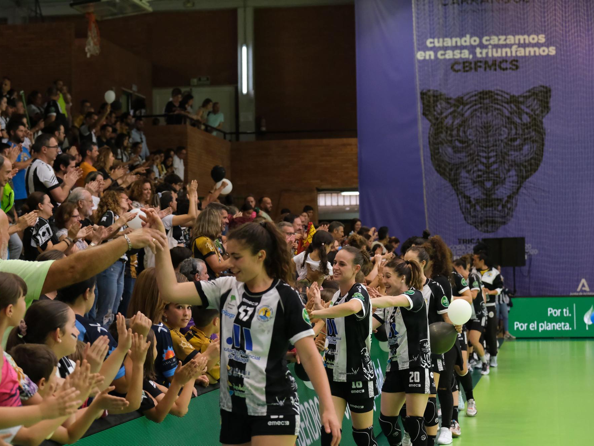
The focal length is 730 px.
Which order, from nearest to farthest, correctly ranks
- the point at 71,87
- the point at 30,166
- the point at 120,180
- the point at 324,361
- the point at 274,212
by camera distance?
the point at 324,361 < the point at 30,166 < the point at 120,180 < the point at 71,87 < the point at 274,212

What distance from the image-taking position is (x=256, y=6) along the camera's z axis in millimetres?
23666

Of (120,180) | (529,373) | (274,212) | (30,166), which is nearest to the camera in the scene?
(30,166)

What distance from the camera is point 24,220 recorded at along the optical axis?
5385 mm

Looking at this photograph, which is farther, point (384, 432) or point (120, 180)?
point (120, 180)

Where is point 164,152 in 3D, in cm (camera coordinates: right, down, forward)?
(-304, -163, 1691)

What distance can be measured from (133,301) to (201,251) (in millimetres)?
3160

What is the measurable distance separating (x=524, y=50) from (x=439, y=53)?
206cm

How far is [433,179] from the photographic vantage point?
18.2 meters

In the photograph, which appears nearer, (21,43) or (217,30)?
(21,43)

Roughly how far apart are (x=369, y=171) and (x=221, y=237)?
11003 millimetres

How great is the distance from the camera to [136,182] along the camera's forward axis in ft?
28.9

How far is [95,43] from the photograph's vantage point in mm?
14255

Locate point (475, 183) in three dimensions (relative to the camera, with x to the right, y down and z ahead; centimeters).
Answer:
(436, -97, 1801)

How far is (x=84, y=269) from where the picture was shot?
324 cm

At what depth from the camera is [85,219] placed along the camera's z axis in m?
7.26

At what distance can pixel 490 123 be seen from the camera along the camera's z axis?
1805cm

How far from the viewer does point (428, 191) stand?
18.1 m

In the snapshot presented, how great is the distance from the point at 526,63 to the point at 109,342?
16.7 meters

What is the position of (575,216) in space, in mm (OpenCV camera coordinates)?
(6734, -146, 17814)

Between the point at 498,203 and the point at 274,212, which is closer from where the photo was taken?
the point at 498,203

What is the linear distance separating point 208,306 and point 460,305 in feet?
13.2

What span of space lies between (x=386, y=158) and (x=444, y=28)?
11.4 feet
